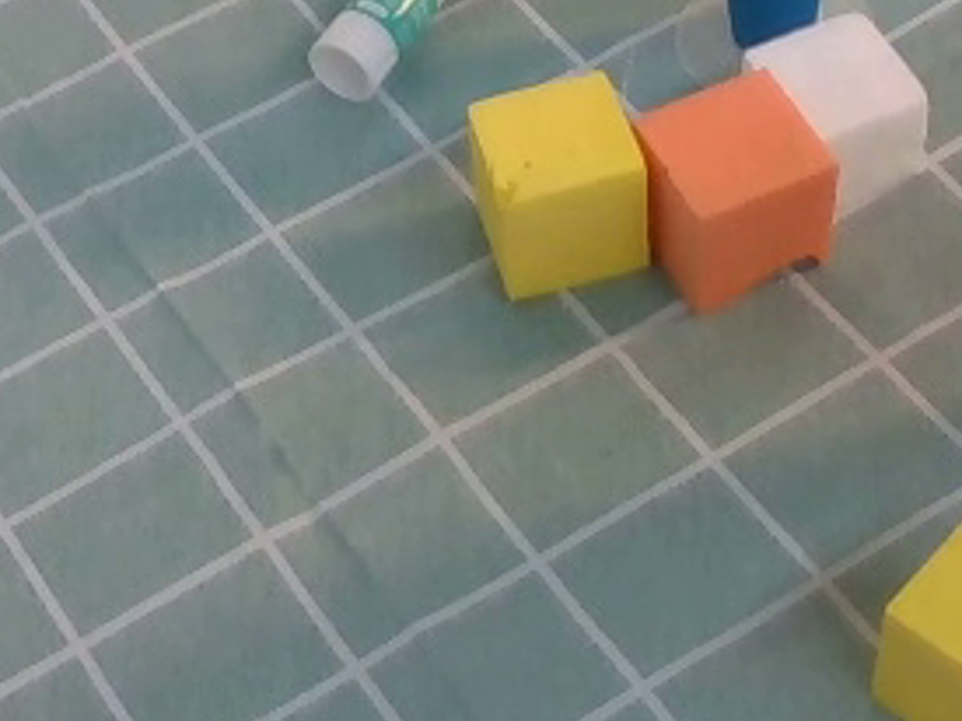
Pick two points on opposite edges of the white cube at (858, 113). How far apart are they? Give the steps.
True span ≈ 4.5 cm
Endpoints: (804, 28), (902, 181)
Span in pixels = √((902 - 804)² + (181 - 28)²) = 182 px
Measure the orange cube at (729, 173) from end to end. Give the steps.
True span ≈ 4.6 cm
Endpoints: (692, 96), (778, 272)
Span in pixels = √((778 - 692)² + (272 - 96)²) = 196 px
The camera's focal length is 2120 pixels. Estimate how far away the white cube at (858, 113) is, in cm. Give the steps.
Distance = focal length × true span / span in pixels = 2120 × 4.5 / 182 = 52.4 cm
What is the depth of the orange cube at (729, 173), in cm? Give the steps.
Distance = focal length × true span / span in pixels = 2120 × 4.6 / 196 = 49.8 cm
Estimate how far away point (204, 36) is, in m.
0.579
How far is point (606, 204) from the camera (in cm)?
49.6
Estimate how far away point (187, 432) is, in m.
0.503
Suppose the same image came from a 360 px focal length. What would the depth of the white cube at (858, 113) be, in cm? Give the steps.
Distance = focal length × true span / span in pixels = 360 × 4.5 / 182 = 8.9 cm
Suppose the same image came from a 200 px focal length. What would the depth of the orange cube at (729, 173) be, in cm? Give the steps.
Distance = focal length × true span / span in pixels = 200 × 4.6 / 196 = 4.7 cm
